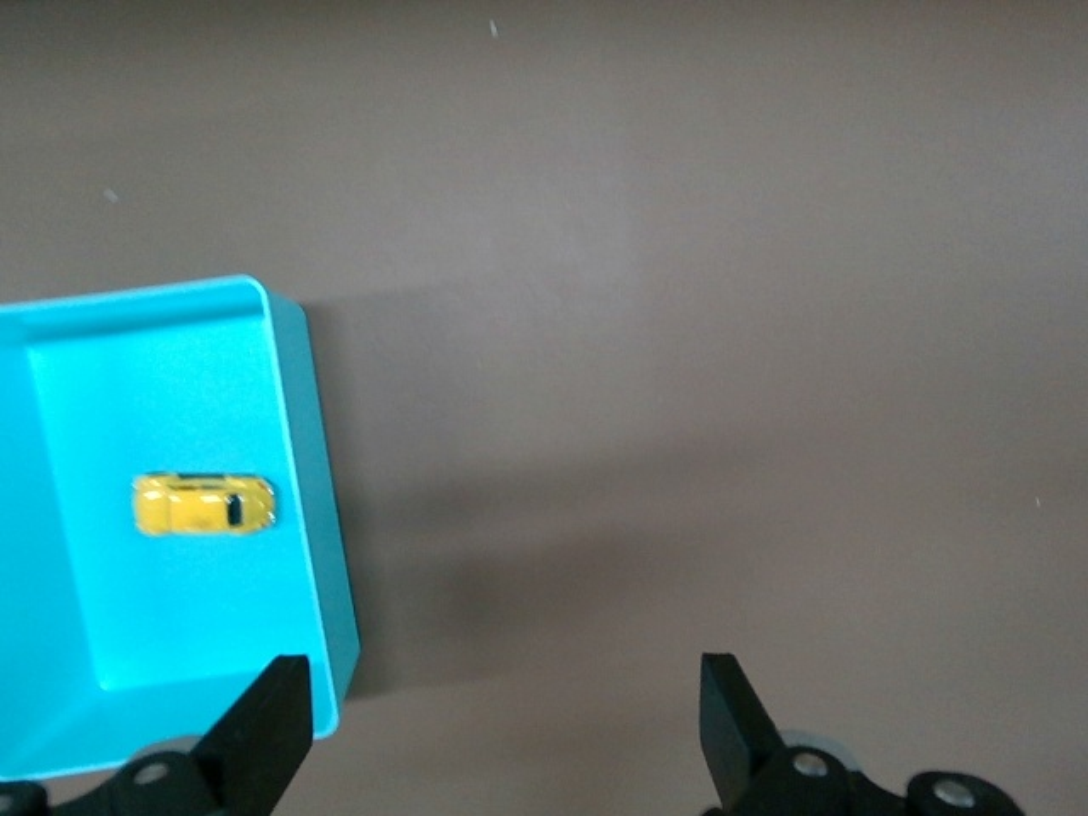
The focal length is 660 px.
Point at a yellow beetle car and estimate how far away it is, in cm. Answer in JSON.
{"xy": [172, 502], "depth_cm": 48.9}
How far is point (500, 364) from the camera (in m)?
0.526
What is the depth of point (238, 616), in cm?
54.0
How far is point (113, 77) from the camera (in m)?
0.488
